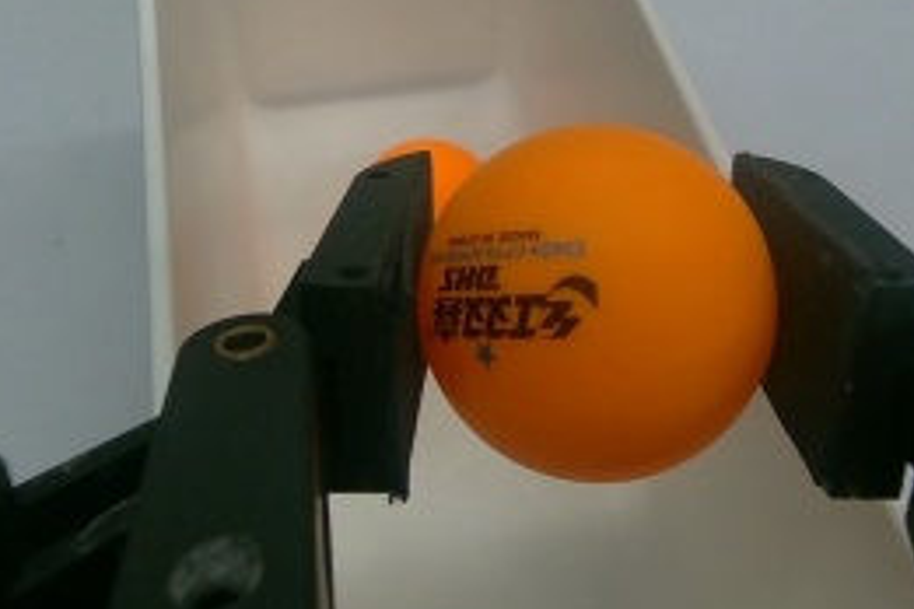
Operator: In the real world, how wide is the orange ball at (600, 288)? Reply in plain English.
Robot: Roughly 4.1 cm.
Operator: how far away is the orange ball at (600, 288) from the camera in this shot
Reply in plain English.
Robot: The depth is 8.0 cm.
